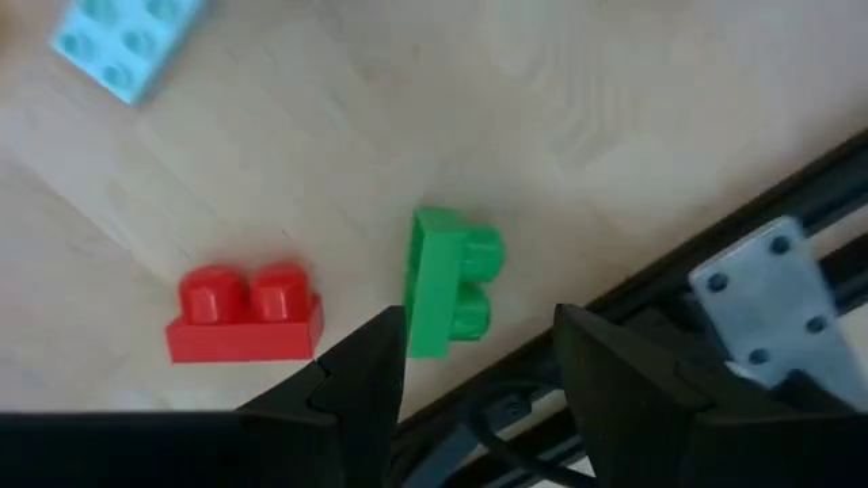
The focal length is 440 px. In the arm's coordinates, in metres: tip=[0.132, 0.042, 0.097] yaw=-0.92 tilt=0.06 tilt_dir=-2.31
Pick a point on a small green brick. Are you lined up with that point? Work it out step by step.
Small green brick: pixel (456, 252)
Spot straight below the gripper: (456, 197)
Offset right in the image: about -0.001 m
Offset up in the image: about -0.017 m
Image right, in the arm's axes = (cos(yaw), sin(yaw)) = (cos(-0.92), sin(-0.92)) = (0.606, -0.796)
Image up, in the arm's axes = (-sin(yaw), cos(yaw)) = (0.796, 0.606)
Move = offset right * image right + offset up * image up = -0.001 * (0.606, -0.796) + (-0.017) * (0.796, 0.606) = (-0.014, -0.010) m
Target = tip + move = (0.132, 0.042) + (-0.014, -0.010) = (0.118, 0.032) m
Length of the move = sqrt((-0.014)^2 + (-0.010)^2) = 0.017 m
Lined up (within 0.02 m)? 0.017 < 0.02, so yes
